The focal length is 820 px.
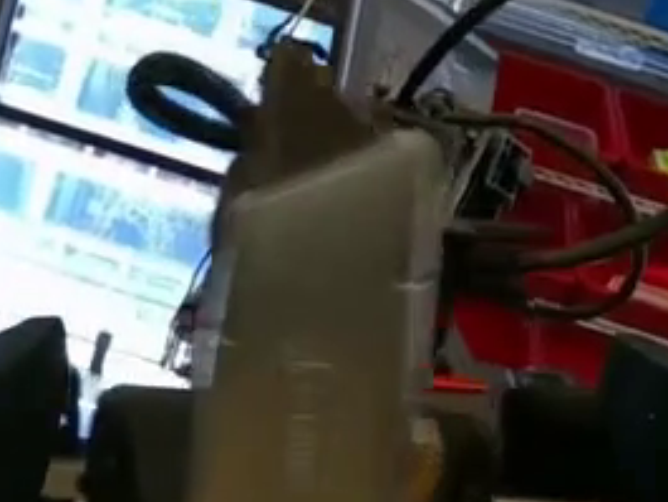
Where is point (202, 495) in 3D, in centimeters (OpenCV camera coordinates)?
(-2.0, 3.7, 12.5)

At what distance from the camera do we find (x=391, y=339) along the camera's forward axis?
0.378 ft

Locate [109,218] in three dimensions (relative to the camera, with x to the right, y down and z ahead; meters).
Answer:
(-0.767, -0.112, 2.722)

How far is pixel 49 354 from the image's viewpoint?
0.322ft

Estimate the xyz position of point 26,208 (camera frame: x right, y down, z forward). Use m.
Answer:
(-1.062, -0.147, 2.725)

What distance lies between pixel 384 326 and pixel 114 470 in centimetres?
10.8

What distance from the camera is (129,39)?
2.559 metres

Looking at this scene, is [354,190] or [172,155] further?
[172,155]

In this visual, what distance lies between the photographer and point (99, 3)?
253.4cm

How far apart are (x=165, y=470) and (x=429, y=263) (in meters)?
0.104

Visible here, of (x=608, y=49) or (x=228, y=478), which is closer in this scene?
(x=228, y=478)

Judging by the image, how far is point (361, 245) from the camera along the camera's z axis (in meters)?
0.115

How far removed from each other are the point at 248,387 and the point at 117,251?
272.5 centimetres

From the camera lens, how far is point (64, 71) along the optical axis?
259.5 centimetres

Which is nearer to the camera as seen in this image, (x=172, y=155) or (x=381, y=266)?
(x=381, y=266)

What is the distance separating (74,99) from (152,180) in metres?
0.369

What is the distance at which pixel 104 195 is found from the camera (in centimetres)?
270.4

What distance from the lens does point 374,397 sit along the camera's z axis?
11.7 centimetres

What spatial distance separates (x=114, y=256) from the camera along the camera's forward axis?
2.749 m

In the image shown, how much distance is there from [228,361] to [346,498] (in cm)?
2.6

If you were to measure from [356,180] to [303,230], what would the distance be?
0.010 metres
